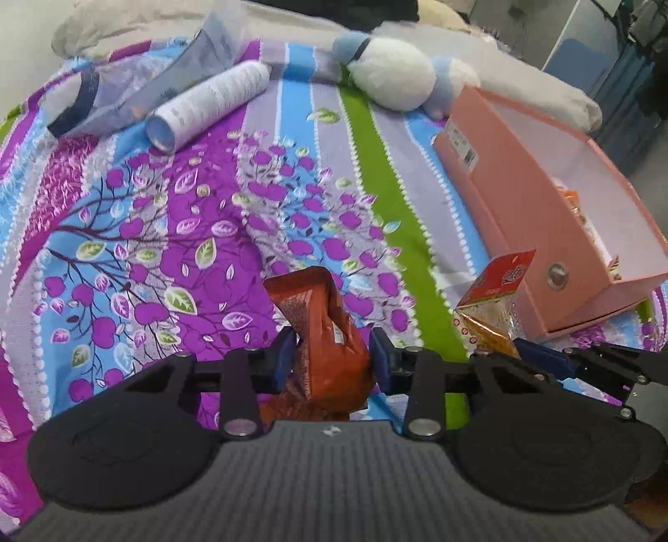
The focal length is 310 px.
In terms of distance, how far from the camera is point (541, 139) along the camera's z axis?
16.42 inches

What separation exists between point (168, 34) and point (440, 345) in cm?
67.4

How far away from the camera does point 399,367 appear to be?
0.104 m

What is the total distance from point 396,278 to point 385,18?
2.792 feet

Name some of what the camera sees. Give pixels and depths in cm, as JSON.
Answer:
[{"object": "bed", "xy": [167, 234], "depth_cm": 24.5}, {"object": "orange snack packet", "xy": [324, 329], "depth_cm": 13.4}]

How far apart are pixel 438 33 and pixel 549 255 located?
2.812 ft

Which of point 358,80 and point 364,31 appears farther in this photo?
point 364,31

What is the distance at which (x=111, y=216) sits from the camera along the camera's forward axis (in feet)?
0.784

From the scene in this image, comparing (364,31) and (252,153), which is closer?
(252,153)

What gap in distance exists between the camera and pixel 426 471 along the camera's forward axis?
0.046m

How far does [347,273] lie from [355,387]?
143 millimetres

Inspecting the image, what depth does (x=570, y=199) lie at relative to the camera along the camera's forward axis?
1.314ft

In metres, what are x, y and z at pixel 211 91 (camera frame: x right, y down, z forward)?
(-0.151, -0.210, 0.323)

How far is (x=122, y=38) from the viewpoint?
41.9 centimetres

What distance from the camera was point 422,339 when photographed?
0.804ft

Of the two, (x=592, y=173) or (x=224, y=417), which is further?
(x=592, y=173)

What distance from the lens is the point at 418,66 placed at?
407 mm

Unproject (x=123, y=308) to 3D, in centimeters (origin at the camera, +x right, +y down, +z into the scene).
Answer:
(-16.1, 3.5, 19.7)
